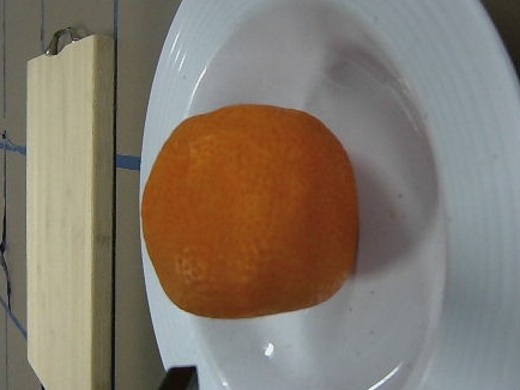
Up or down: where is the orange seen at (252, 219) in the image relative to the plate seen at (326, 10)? down
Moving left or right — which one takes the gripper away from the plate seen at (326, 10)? right
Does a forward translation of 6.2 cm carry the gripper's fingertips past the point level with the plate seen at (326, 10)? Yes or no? yes
